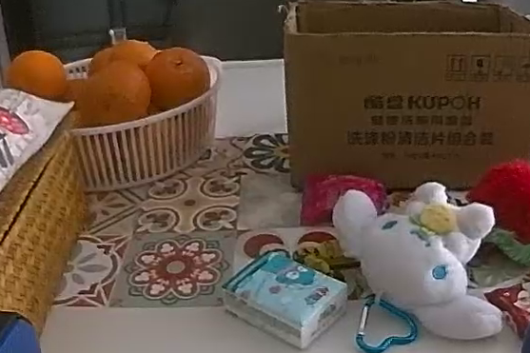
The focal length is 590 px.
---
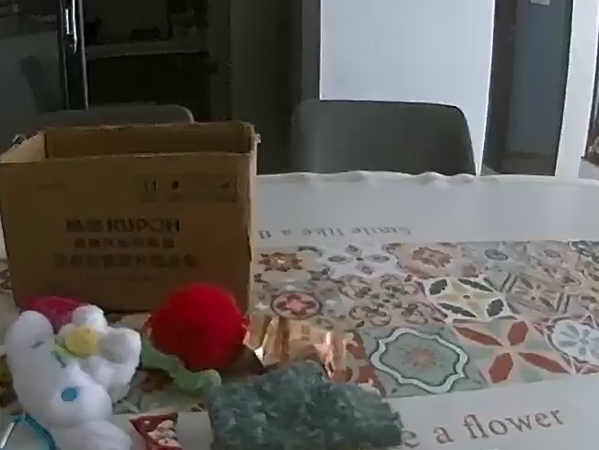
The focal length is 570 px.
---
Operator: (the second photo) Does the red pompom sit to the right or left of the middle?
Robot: Left.
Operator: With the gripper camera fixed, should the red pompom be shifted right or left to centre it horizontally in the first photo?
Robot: Left.
